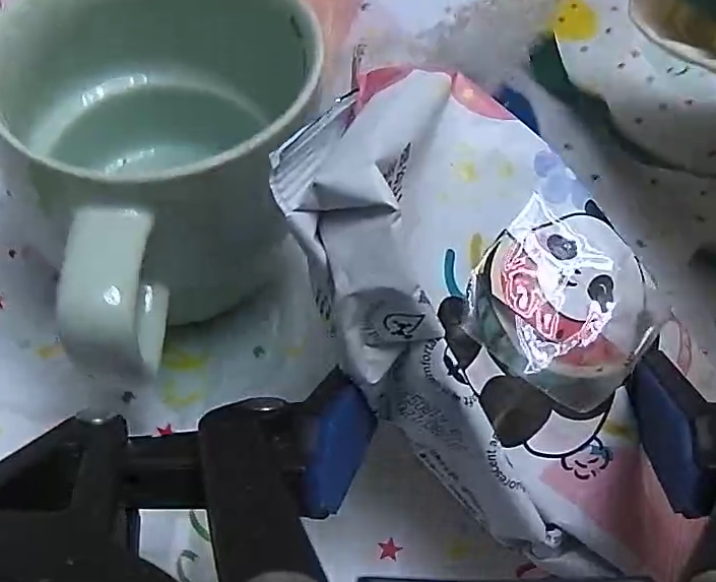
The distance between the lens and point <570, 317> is 12 centimetres.
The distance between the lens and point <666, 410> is 10 centimetres.
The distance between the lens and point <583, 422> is 12 centimetres.
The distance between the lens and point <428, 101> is 12 centimetres.
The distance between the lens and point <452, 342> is 11 centimetres.
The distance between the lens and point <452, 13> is 30 centimetres.
